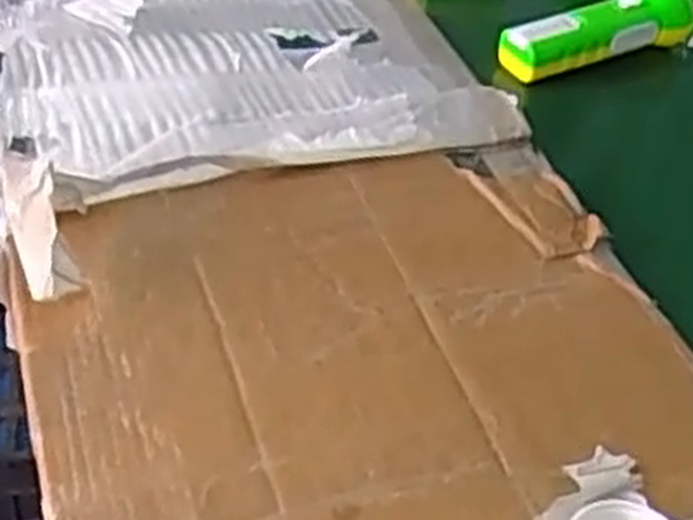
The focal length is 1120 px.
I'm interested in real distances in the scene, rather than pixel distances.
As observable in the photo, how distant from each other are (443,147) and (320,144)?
0.264 ft

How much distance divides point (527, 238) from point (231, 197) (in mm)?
169

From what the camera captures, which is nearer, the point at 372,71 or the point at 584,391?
the point at 584,391

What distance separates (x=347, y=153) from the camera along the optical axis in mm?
666

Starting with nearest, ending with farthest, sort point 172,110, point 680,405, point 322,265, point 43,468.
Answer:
point 43,468 → point 680,405 → point 322,265 → point 172,110

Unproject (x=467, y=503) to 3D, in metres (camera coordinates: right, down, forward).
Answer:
(0.054, 0.109, 0.501)

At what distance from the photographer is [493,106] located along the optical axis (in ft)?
2.338

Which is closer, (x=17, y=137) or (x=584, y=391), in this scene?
(x=584, y=391)

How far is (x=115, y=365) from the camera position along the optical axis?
0.537 metres

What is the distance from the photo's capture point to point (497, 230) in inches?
25.05

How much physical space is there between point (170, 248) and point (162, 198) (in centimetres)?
3.9

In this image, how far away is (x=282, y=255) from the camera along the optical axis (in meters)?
0.609

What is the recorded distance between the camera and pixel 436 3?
0.848 m

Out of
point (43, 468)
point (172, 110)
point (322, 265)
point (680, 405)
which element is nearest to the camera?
point (43, 468)

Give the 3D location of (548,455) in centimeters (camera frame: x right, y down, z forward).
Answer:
(9.5, 9.1, 52.1)

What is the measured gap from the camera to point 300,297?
1.928ft

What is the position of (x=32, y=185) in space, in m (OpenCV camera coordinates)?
(-0.151, -0.036, 0.550)

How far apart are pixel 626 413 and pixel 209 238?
0.239 meters

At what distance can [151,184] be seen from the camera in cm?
62.2

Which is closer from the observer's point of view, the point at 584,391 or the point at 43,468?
the point at 43,468

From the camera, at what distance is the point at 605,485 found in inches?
20.03

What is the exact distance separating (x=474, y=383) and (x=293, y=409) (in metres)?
0.093

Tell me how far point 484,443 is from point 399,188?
19.1 centimetres
